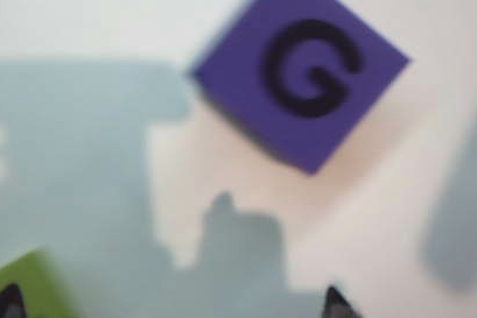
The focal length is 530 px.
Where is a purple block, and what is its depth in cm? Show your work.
Position in the image: (300, 69)
Opposite edges: (248, 129), (348, 9)
Size in pixels = √((348 - 248)² + (129 - 9)²) = 156 px
Actual size ≈ 4.5 cm
Distance from the camera = focal length · actual size / size in pixels = 530 · 4.5 / 156 = 15.3 cm
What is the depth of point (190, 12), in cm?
20.3
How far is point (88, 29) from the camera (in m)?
0.20
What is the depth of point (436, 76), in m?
0.20
